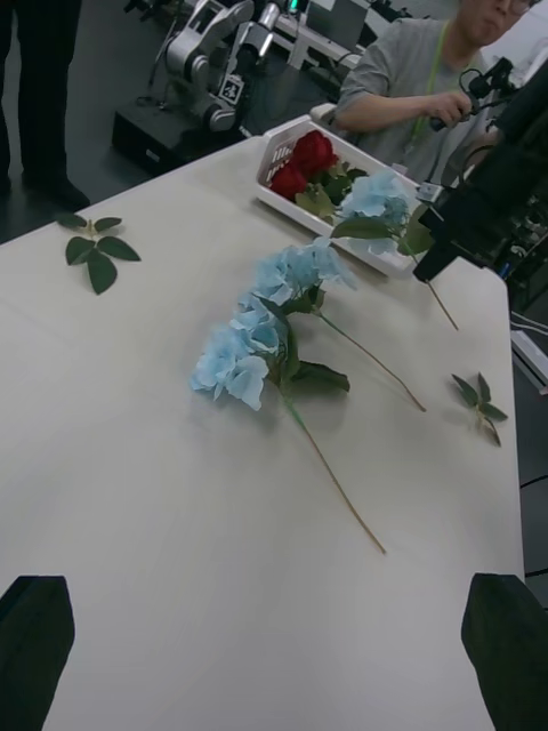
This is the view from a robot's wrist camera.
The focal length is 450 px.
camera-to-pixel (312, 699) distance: 34.2cm
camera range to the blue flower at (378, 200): 64.5cm
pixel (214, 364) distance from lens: 46.9cm
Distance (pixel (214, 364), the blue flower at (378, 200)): 36.6cm
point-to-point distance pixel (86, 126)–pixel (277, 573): 268.7cm
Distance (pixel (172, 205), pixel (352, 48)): 293.1cm
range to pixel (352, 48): 292.3cm
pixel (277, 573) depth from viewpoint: 39.7cm
